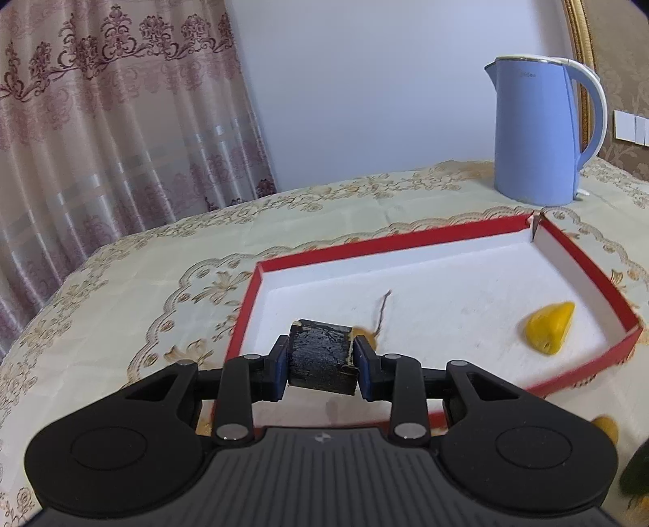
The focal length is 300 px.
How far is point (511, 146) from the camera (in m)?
0.37
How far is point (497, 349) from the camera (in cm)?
19.7
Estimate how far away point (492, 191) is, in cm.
43.4
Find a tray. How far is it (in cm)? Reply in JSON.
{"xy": [465, 286], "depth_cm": 26.2}
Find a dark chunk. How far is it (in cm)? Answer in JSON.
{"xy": [321, 363], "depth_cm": 12.7}
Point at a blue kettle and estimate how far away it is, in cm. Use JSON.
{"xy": [539, 159], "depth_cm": 34.2}
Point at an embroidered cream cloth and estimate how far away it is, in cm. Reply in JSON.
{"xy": [158, 297], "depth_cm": 36.6}
